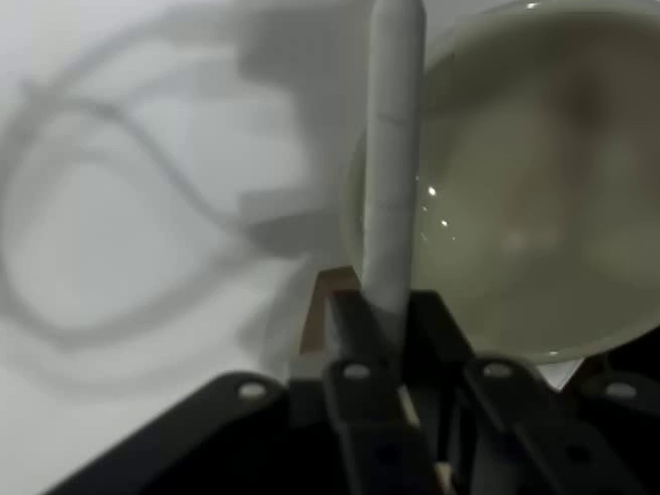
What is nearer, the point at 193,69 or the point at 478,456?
the point at 478,456

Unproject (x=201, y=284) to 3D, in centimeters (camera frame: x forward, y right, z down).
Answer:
(33.2, -5.8, 1.7)

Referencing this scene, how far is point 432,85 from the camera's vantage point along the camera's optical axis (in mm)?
277

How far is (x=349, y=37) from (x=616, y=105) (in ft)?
0.333

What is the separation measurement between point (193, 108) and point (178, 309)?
0.097 m

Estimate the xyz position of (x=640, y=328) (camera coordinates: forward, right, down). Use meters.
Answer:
(0.282, 0.111, 0.030)

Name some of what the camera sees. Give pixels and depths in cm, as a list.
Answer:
- bowl [565, 195]: 31.1 cm
- pen [394, 135]: 15.7 cm

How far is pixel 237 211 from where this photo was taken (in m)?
0.314

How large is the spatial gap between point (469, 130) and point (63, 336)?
0.207m

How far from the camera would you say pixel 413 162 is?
0.161 m

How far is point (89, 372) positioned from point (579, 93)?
25.0 cm

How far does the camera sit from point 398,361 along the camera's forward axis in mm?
166

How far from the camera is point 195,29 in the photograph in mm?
277

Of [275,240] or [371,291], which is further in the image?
[275,240]

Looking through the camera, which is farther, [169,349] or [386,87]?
[169,349]

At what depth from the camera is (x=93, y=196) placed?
308 millimetres

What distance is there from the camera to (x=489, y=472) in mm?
116

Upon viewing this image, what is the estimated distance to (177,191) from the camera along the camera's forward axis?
30.8 centimetres
